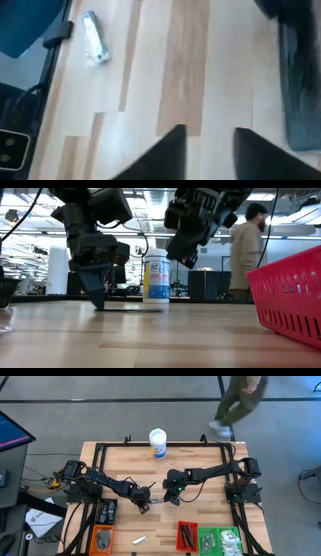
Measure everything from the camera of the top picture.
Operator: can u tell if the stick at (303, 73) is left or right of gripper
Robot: Right, as far as I can tell.
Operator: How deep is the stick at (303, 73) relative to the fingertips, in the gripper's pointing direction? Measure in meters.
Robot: That'd be 0.094 m.
